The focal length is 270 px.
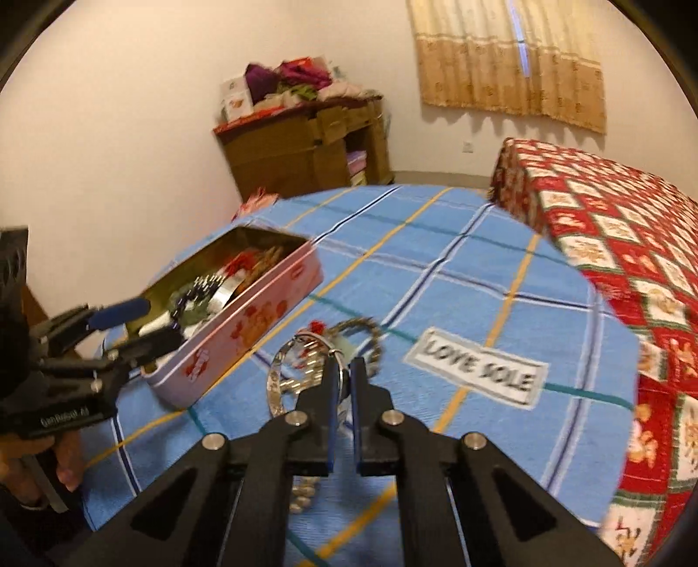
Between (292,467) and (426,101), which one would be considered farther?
(426,101)

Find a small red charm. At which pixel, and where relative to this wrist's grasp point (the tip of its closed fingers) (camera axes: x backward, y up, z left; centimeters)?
[316,326], offset (-7.6, 1.4, 2.0)

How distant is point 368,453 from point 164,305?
30.9 cm

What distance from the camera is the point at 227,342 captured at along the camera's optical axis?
19.9 cm

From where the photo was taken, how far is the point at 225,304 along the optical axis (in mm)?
233

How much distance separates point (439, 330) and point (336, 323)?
0.084 metres

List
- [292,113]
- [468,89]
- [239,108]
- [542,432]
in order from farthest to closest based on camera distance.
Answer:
[468,89], [239,108], [292,113], [542,432]

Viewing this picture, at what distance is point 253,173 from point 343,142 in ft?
1.680

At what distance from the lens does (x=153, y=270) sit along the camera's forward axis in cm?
102.2

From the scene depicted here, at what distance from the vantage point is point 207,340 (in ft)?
0.600

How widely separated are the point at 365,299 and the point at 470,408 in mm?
130

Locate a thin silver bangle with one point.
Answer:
(275, 384)

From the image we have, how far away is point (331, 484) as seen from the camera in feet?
0.402

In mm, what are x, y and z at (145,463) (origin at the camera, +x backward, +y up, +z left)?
(-135, -130, 153)

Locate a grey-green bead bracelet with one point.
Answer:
(374, 335)

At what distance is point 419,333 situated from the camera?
0.194 metres

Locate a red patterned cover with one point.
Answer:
[611, 227]

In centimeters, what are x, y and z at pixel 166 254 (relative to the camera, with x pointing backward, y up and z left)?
(-107.2, 20.8, 83.3)

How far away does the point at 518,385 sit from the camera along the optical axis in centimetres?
13.5

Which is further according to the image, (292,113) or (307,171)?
(307,171)

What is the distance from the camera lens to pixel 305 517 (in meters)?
0.107
